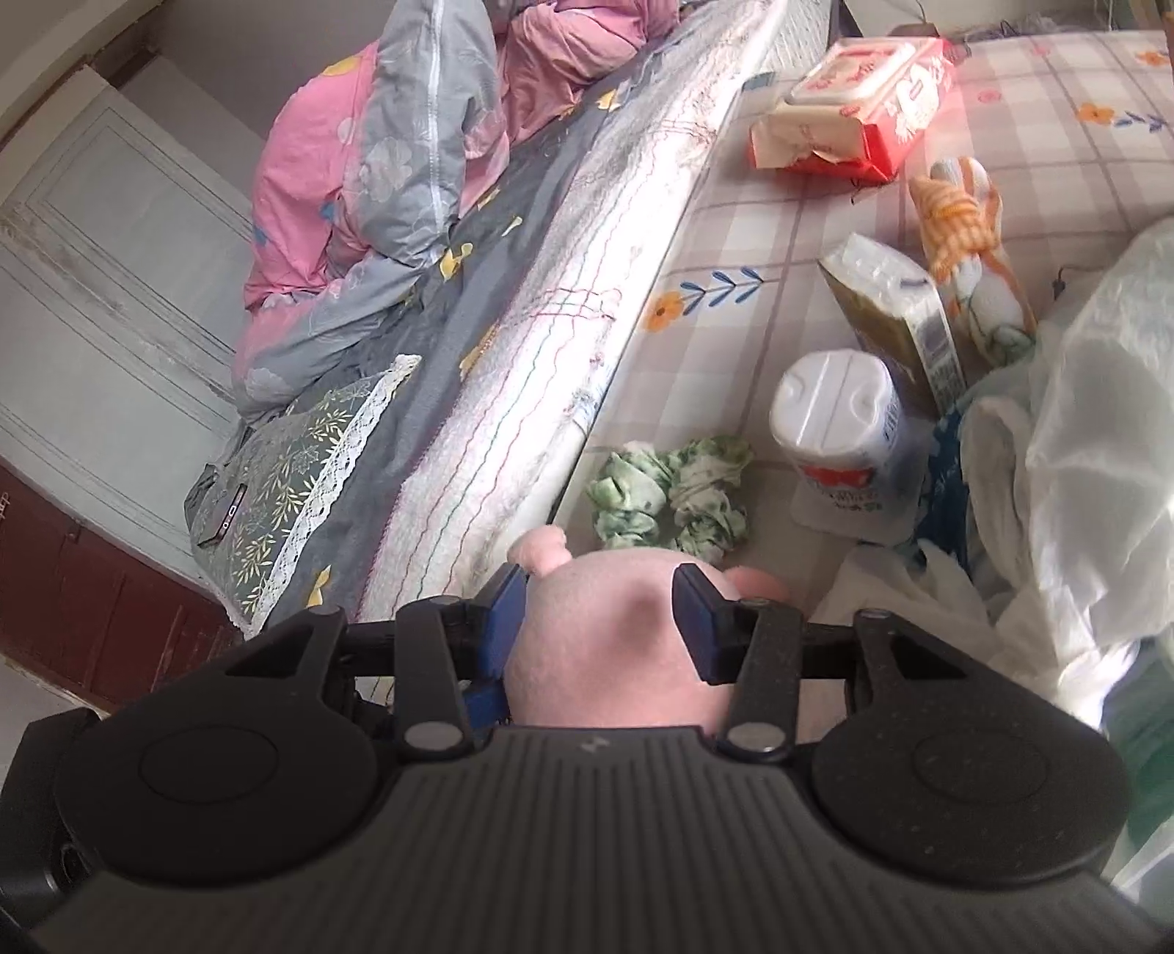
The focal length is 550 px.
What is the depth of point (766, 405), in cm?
28.5
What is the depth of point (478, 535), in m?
0.290
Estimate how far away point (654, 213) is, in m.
0.402
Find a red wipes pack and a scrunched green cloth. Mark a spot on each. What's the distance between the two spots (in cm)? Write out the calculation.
Red wipes pack: at (853, 117), depth ≈ 28.1 cm
Scrunched green cloth: at (637, 481), depth ≈ 26.1 cm
Difference in the image plane ≈ 27.4 cm
Depth difference = 28.1 - 26.1 = 2.0 cm
Total distance = √(difference in the image plane² + depth difference²) = √(27.4² + 2.0²) = 27.5 cm
